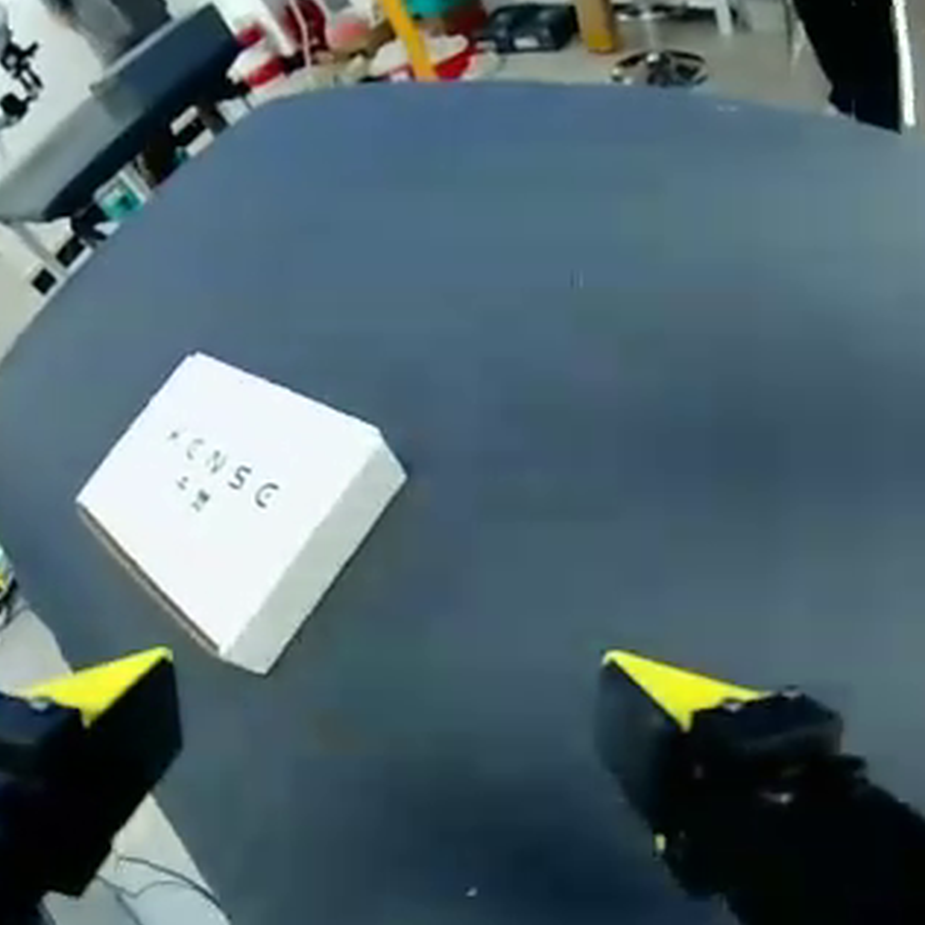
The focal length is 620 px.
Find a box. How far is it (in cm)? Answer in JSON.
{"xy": [241, 496], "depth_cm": 35.7}
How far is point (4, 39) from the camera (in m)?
1.13
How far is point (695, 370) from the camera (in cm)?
31.8
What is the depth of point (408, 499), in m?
0.35
